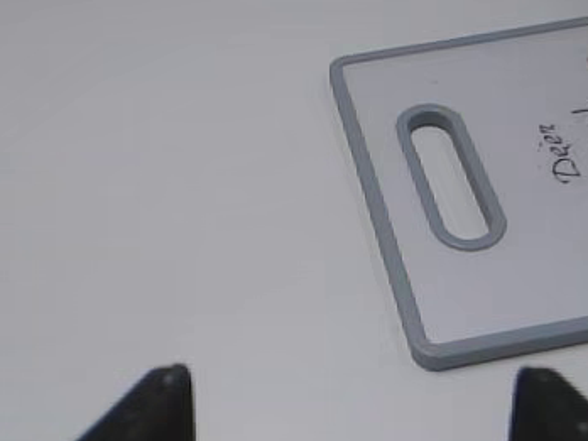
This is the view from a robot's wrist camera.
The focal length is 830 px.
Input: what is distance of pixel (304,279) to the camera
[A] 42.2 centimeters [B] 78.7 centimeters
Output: [A]
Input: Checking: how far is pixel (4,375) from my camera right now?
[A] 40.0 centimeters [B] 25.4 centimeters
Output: [A]
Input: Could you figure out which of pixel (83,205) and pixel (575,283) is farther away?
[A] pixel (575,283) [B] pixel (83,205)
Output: [B]
